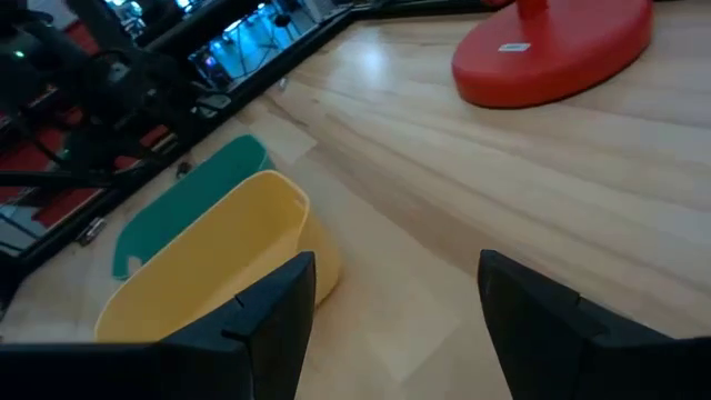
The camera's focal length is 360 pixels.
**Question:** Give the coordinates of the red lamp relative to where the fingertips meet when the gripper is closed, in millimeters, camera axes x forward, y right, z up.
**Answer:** (154, 131, 134)

